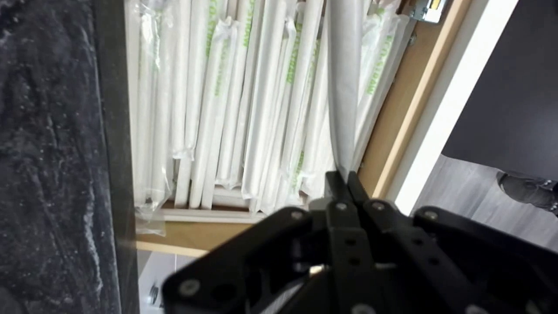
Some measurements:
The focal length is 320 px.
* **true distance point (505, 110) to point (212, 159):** 0.322 m.
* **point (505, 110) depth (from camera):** 0.345 m.
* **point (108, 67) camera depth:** 0.199 m.
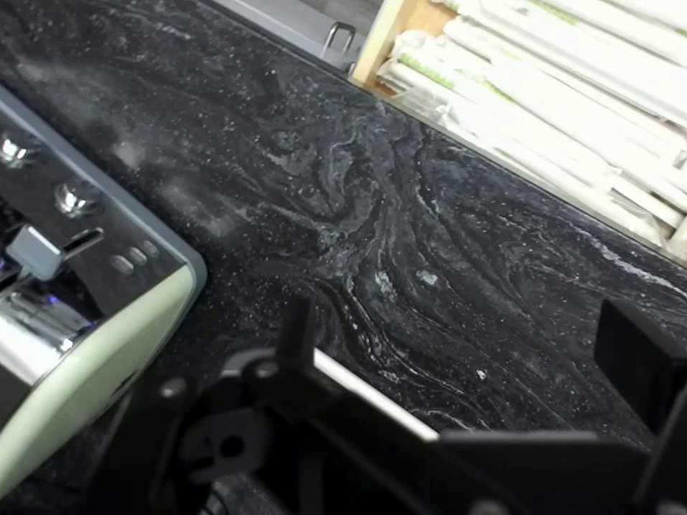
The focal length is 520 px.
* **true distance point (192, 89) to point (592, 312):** 0.355 m.
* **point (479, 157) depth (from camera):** 0.381 m.
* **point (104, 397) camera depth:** 0.460 m.
